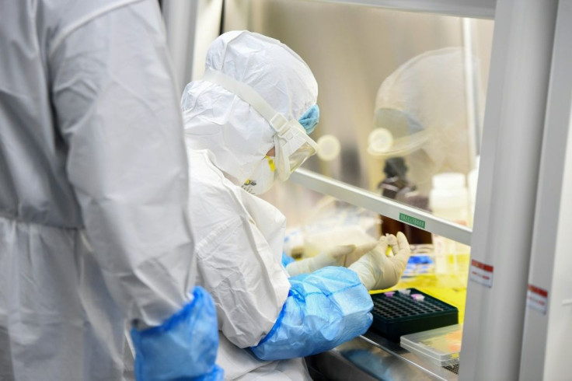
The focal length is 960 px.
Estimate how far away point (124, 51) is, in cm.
145.7
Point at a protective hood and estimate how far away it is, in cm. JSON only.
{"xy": [237, 115], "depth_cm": 192.6}
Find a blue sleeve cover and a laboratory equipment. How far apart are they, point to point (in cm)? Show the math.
Blue sleeve cover: pixel (318, 315), depth ≈ 190.0 cm
Laboratory equipment: pixel (409, 313), depth ≈ 207.7 cm
Difference in the image plane ≈ 20.6 cm
Depth difference = 207.7 - 190.0 = 17.7 cm
Straight-line distance = sqrt(difference in the image plane^2 + depth difference^2) = sqrt(20.6^2 + 17.7^2) = 27.2 cm
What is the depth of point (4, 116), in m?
1.513
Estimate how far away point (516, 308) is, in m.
1.699
